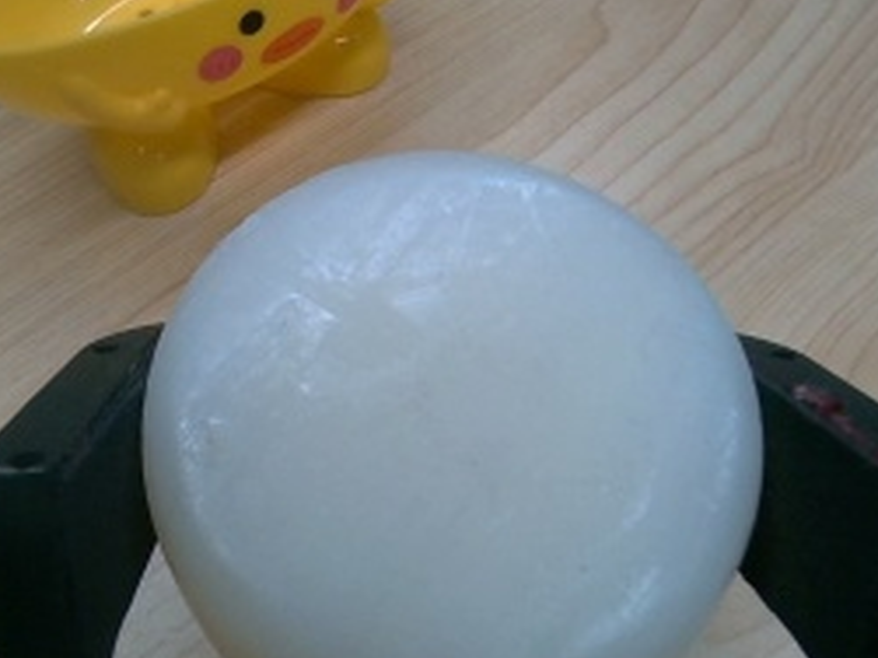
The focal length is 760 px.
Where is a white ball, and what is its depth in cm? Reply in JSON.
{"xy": [452, 411], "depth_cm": 7.2}
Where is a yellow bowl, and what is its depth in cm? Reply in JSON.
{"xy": [64, 43], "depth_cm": 13.8}
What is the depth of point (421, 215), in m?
0.08
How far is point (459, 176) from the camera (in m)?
0.08
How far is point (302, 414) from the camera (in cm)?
7.3
